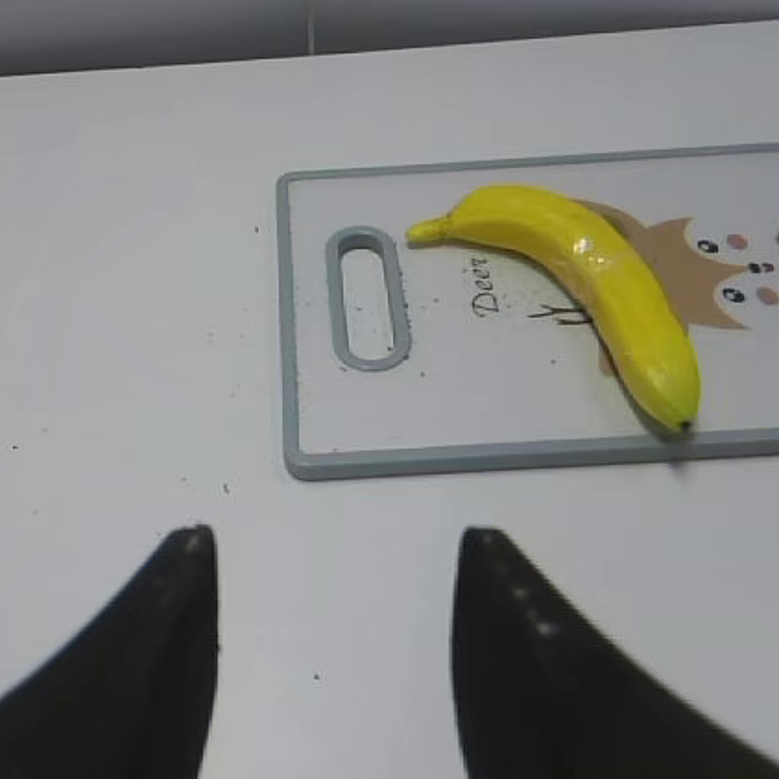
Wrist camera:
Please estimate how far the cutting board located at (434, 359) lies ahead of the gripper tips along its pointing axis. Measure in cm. 31 cm from the fingertips.
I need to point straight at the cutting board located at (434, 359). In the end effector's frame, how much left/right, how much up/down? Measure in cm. Shift 6 cm right and 9 cm down.
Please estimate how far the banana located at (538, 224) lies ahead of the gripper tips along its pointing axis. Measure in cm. 36 cm from the fingertips.
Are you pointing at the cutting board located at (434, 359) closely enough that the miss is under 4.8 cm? No.
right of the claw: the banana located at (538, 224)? Yes.
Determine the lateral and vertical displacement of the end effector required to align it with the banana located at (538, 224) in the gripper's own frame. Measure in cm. Move the gripper 11 cm right and 4 cm down.
